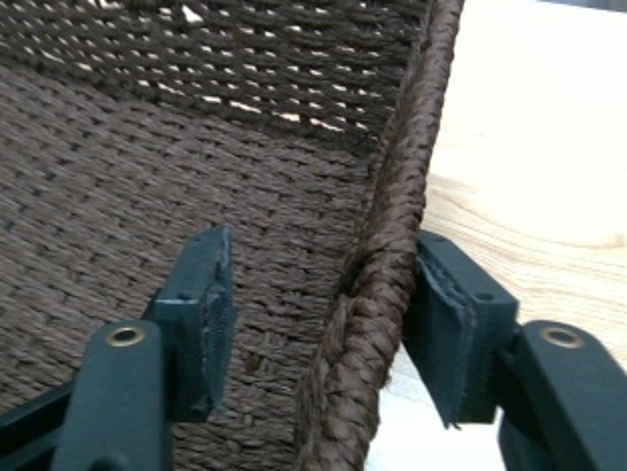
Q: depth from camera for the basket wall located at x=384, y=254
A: 0.085 m.
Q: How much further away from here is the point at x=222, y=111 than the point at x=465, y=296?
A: 0.182 m.
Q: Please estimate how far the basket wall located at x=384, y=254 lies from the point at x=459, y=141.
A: 0.215 m.
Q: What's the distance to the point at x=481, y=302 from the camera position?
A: 0.073 m.
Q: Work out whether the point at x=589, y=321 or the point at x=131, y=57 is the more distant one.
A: The point at x=131, y=57.
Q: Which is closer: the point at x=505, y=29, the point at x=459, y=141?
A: The point at x=459, y=141.
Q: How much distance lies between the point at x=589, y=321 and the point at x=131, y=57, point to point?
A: 0.284 m.
